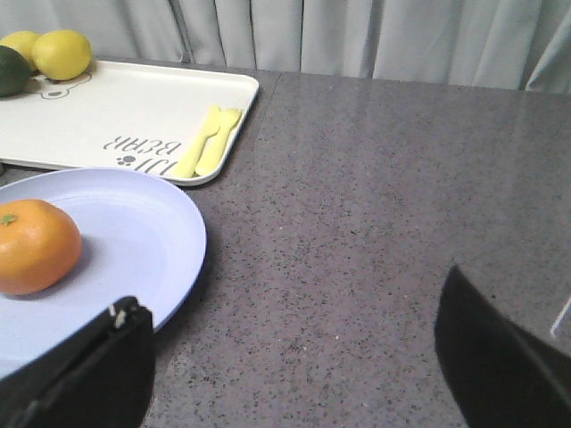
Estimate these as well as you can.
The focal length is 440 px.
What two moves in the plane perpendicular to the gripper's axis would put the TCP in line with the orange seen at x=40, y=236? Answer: left by 18.0 cm, down by 6.5 cm
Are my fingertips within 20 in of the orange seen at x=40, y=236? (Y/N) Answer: Y
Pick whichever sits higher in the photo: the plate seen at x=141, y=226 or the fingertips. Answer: the plate seen at x=141, y=226
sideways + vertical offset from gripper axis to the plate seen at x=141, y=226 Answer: left by 13.4 cm, down by 9.0 cm
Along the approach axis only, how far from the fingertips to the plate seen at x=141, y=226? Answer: 27.0 cm
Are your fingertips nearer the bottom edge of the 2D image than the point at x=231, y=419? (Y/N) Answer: N
